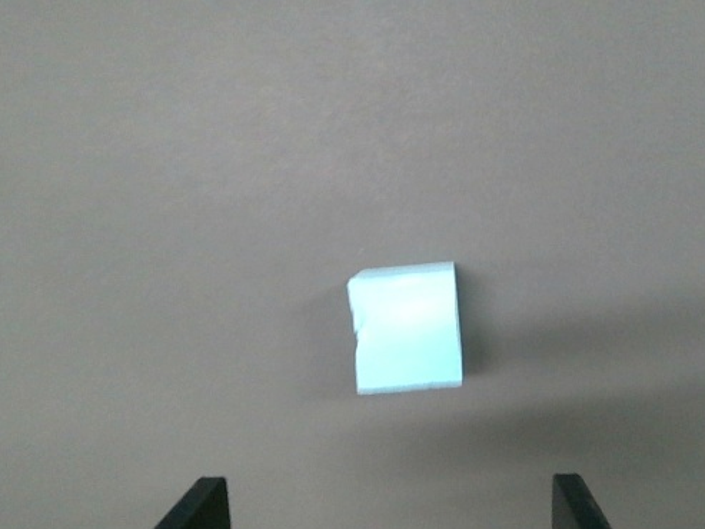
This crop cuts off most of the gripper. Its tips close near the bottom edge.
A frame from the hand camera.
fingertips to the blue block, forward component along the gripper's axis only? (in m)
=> 0.122 m
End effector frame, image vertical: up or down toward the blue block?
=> Up
